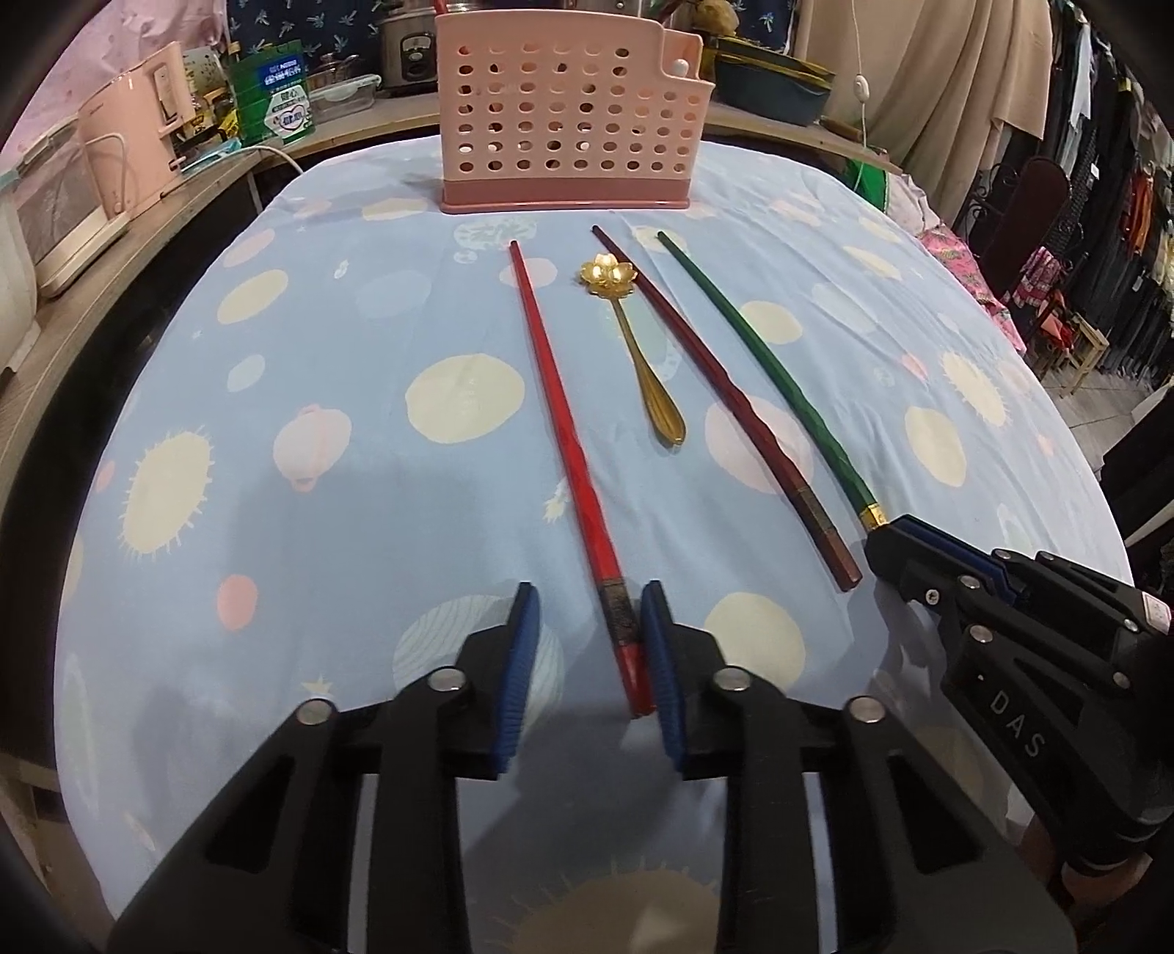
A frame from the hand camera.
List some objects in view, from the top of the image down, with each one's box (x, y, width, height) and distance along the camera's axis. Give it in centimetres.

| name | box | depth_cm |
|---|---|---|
| red chopstick | [509, 241, 146, 476] | 12.6 |
| gold spoon | [580, 254, 106, 192] | 20.8 |

